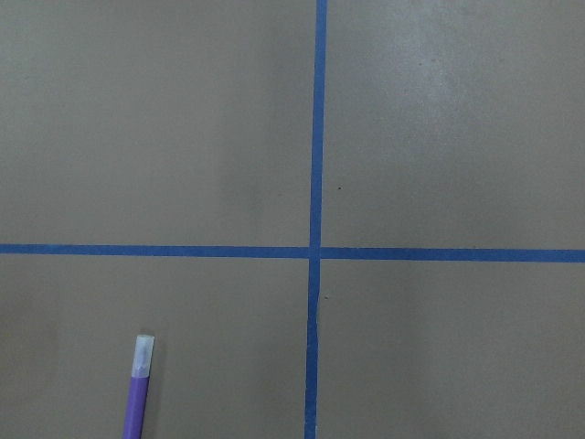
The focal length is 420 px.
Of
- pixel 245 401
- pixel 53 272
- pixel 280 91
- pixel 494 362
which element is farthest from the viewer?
pixel 53 272

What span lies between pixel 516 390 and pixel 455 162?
187mm

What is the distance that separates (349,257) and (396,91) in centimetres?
15.3

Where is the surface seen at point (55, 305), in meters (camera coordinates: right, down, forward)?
(-0.236, 0.088, 0.419)

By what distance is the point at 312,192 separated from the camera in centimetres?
37.9

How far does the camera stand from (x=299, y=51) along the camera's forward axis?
0.398 meters

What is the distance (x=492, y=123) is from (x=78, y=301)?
16.39 inches

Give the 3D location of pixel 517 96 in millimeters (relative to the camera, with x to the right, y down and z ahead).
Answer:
(189, -102, 353)

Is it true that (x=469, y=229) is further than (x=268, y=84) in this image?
No

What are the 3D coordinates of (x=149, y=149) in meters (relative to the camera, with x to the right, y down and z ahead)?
(-0.142, -0.068, 0.418)

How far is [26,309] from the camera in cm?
42.5

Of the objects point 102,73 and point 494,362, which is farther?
point 102,73

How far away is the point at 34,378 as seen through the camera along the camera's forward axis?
41.4 centimetres

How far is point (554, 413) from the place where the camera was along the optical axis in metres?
0.319

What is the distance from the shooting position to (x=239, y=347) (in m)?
0.376

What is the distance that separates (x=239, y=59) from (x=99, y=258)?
238mm

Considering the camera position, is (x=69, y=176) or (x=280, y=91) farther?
(x=69, y=176)

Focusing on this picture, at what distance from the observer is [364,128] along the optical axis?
1.234 ft

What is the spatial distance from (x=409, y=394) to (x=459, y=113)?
0.238 metres

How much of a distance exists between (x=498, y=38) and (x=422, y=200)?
0.154 meters

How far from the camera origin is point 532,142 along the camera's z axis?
0.346 m

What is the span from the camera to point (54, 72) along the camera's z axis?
0.453 metres

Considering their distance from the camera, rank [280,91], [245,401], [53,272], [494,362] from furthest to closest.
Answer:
[53,272] > [280,91] > [245,401] > [494,362]
